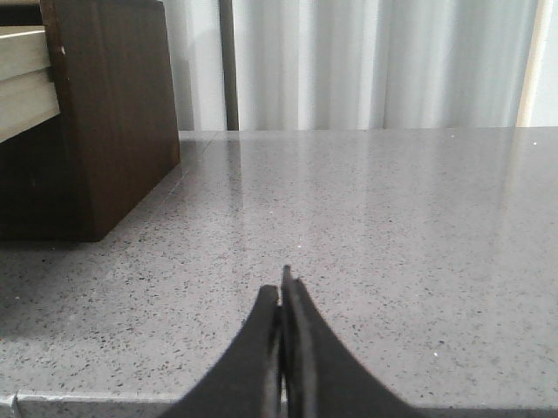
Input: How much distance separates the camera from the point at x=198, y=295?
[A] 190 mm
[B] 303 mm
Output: [B]
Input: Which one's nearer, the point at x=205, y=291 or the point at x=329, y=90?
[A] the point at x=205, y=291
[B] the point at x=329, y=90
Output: [A]
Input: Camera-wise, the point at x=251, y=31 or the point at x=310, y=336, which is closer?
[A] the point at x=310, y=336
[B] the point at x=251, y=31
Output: [A]
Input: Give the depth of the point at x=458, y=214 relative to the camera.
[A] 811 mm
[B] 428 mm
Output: [B]
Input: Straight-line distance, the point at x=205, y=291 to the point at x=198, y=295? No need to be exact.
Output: 7 mm
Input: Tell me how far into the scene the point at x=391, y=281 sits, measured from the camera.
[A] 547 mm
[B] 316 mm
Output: [B]
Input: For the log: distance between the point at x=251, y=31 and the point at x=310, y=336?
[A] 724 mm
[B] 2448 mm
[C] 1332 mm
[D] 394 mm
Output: [A]
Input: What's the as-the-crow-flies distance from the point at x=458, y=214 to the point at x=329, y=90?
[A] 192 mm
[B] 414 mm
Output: [B]
